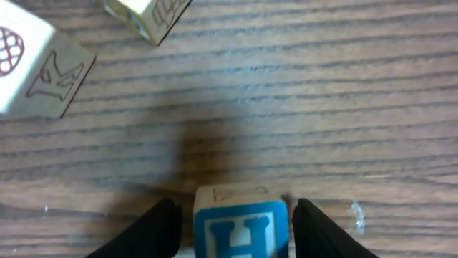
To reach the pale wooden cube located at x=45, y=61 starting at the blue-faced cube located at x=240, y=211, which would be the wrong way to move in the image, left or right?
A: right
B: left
A: right
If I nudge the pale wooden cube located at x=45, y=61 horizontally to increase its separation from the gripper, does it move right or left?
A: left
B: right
A: left
